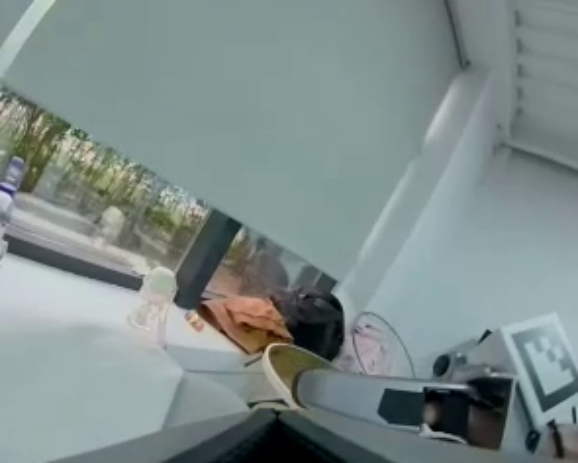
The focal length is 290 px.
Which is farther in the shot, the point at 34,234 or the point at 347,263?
the point at 347,263

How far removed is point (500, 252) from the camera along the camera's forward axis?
223.8cm

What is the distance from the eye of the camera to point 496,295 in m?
2.13

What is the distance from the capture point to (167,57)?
2.286 ft

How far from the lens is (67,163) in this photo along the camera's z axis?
894 mm

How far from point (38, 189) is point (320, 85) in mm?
1103

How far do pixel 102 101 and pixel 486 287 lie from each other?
2.73 meters

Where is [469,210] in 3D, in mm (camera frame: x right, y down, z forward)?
(1646, -212, 2507)

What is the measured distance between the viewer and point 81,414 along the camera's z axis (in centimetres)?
42.0

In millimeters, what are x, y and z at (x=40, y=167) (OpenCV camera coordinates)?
(-854, -241, 836)

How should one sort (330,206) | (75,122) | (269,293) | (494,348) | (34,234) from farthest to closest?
(269,293) → (330,206) → (34,234) → (75,122) → (494,348)

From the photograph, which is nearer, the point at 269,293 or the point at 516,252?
the point at 269,293

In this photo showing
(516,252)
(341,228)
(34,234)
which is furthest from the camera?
(516,252)

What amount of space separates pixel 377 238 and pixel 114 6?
1634 millimetres

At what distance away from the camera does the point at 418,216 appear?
168.4 centimetres

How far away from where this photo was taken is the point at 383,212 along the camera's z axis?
5.916 ft

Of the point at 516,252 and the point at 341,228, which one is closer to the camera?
the point at 341,228

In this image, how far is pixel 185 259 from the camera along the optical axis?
1.10 m

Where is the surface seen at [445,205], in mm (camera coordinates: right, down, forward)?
(1098, -200, 1967)

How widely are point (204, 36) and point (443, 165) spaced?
1.54 metres

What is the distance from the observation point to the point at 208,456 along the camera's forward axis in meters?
0.07

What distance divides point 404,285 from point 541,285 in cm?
122.2

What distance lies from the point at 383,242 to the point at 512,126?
6.415ft
